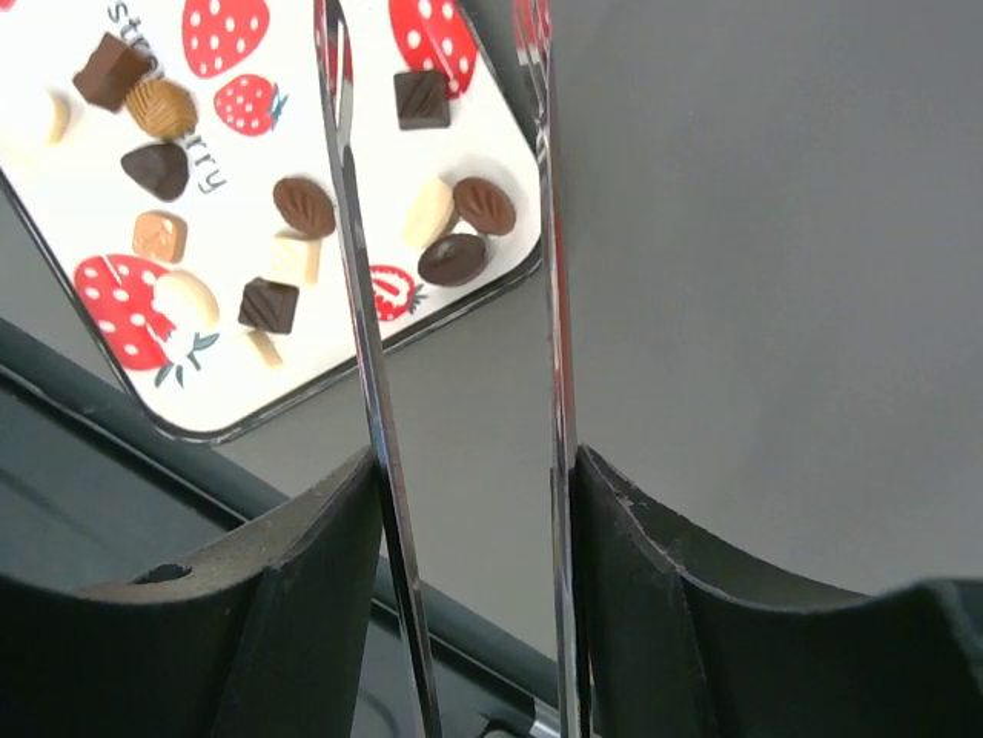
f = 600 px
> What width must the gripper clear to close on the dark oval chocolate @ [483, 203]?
About 2.2 centimeters.
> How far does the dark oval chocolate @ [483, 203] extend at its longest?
About 3.6 centimeters.
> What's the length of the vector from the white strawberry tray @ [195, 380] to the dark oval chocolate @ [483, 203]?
About 19.4 centimeters.
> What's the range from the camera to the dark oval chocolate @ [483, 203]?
About 30.2 centimeters.
